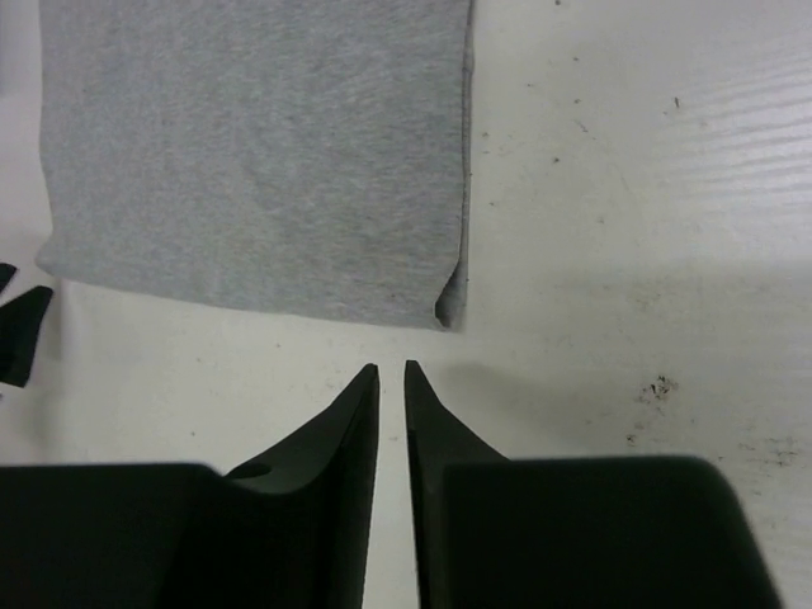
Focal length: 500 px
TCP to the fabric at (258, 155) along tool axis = 13.0 centimeters.
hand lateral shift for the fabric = 6.6 centimeters left.
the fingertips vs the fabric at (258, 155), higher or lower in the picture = Lower.
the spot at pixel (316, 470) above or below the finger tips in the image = Below.
